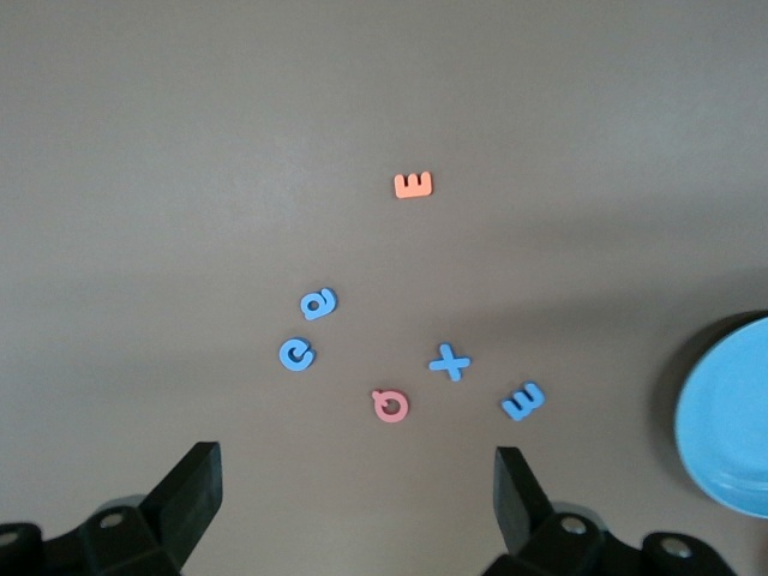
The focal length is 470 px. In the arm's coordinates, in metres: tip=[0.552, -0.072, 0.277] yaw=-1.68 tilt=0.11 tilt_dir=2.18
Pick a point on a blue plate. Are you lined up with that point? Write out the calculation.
Blue plate: at (721, 420)
Where the gripper would land: (401, 310)
Error right in the image ≈ 0.299 m
Error up in the image ≈ -0.105 m
Image right, in the arm's axes = (cos(yaw), sin(yaw)) = (cos(-1.68), sin(-1.68)) = (-0.109, -0.994)
Image up, in the arm's axes = (-sin(yaw), cos(yaw)) = (0.994, -0.109)
Move = error right * image right + error up * image up = 0.299 * (-0.109, -0.994) + (-0.105) * (0.994, -0.109) = (-0.137, -0.286) m
Target = tip + move = (0.552, -0.072) + (-0.137, -0.286) = (0.415, -0.358) m
Distance to move = sqrt((-0.137)^2 + (-0.286)^2) = 0.317 m
Lined up (within 0.02 m)? 0.317 >= 0.02, so no
